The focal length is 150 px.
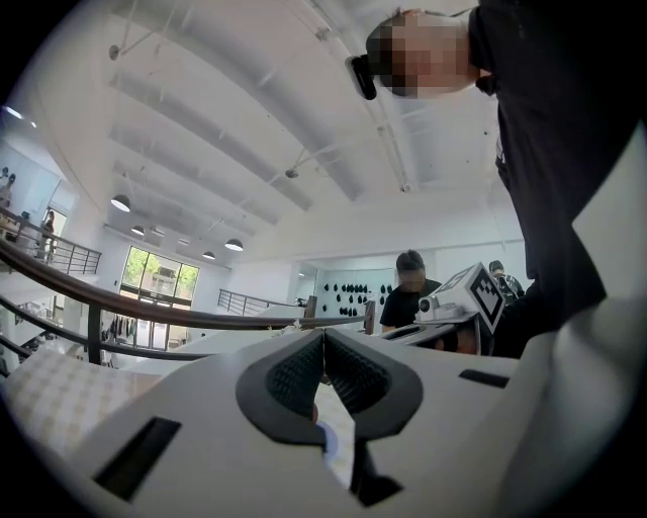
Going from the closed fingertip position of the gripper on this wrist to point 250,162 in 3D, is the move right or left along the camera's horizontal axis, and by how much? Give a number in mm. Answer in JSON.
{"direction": "left", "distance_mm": 1539}

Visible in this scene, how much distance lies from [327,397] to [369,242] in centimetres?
276.8

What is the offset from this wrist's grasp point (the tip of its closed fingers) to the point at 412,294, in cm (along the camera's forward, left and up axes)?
(86.6, -63.8, -23.0)

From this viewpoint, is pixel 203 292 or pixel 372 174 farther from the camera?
pixel 203 292

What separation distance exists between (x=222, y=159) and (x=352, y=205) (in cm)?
316.2

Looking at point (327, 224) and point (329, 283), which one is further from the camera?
point (329, 283)

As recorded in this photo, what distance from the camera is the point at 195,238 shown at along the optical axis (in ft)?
17.137

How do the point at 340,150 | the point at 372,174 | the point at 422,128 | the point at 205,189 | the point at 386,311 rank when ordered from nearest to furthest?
the point at 386,311 → the point at 422,128 → the point at 340,150 → the point at 372,174 → the point at 205,189

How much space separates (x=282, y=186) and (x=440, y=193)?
3432 mm

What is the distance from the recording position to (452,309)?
139 mm

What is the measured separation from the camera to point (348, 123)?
190.7 cm

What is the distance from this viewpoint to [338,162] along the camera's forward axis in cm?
266.8

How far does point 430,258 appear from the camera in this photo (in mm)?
3472

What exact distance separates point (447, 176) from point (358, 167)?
1.730 m

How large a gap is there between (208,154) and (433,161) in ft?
14.648

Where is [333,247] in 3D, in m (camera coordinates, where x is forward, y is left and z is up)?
(3.456, -0.252, 0.176)

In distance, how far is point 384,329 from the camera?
3.400 ft

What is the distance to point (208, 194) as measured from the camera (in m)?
3.676

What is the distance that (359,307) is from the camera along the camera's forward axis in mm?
4539

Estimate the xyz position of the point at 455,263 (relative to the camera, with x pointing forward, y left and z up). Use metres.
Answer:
(2.034, -2.180, -0.139)

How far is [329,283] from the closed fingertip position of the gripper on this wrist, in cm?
538.9

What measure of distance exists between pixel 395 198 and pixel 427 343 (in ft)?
10.977

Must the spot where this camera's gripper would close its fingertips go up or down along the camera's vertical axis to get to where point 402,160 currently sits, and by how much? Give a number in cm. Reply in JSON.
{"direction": "up", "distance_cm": 158.8}

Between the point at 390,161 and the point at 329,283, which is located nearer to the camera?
the point at 390,161

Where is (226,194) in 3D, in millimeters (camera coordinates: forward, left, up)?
(3737, 2669, 1697)

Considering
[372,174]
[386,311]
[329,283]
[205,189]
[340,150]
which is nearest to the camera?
[386,311]

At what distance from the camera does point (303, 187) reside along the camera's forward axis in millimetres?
3543
